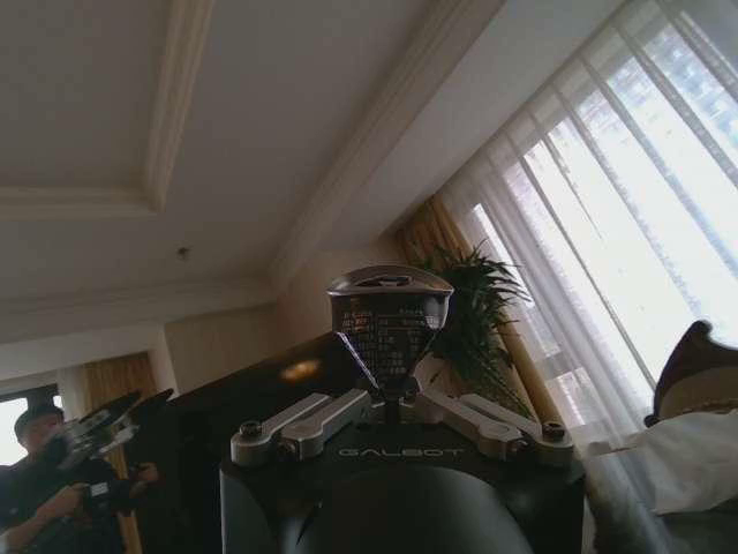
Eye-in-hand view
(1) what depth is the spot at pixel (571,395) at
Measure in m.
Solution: The spot at pixel (571,395) sits about 2.630 meters away.
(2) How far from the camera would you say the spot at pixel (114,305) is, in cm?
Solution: Its depth is about 306.0 centimeters.
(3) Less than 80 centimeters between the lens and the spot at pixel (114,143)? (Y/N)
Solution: N
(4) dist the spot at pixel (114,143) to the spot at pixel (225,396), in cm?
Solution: Looks like 150.8 centimeters.
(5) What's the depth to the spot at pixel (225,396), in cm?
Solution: It's about 270.3 centimeters away.
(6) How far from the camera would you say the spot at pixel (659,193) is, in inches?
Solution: Close to 84.0 inches.
